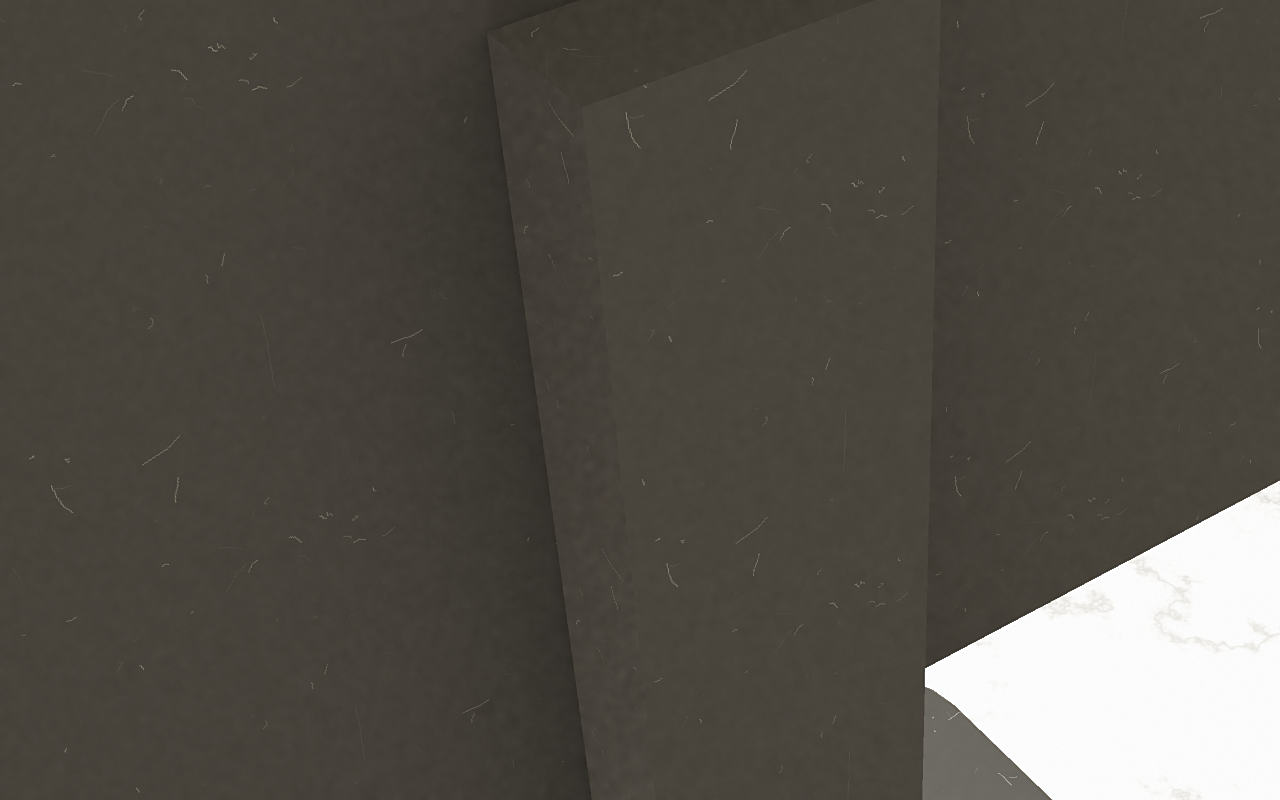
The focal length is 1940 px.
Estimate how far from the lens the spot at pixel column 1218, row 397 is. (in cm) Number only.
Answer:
39.2
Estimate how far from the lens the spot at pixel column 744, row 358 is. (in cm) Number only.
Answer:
27.4
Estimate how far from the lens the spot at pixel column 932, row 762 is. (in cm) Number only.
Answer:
50.0
